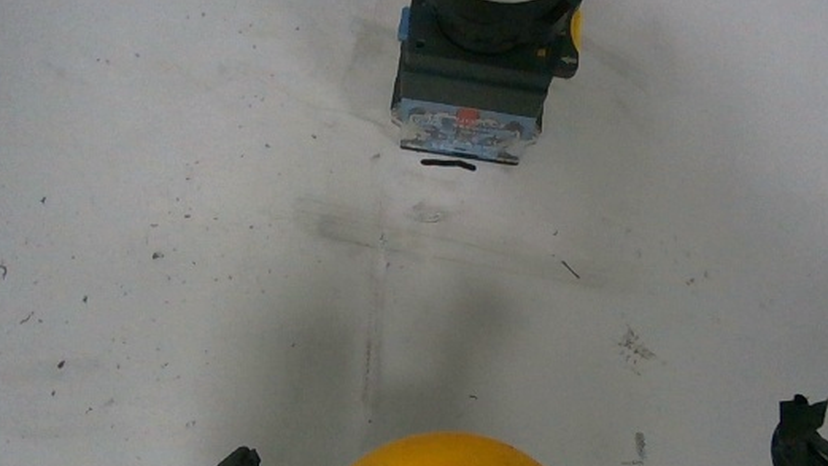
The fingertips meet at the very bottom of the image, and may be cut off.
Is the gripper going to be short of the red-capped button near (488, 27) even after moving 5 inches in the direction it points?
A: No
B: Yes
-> A: No
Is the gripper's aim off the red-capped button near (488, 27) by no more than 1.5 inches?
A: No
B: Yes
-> A: No
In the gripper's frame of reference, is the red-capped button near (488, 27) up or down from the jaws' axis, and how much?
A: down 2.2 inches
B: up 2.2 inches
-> B: up 2.2 inches
